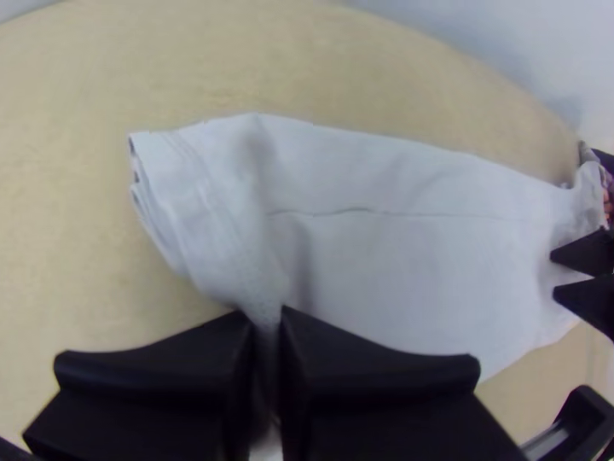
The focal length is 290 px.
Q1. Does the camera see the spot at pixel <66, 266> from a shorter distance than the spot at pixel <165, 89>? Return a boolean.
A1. True

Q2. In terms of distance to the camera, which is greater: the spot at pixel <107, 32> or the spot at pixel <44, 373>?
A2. The spot at pixel <107, 32> is the farther one.

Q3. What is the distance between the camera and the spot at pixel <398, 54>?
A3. Depth: 9.4 in.

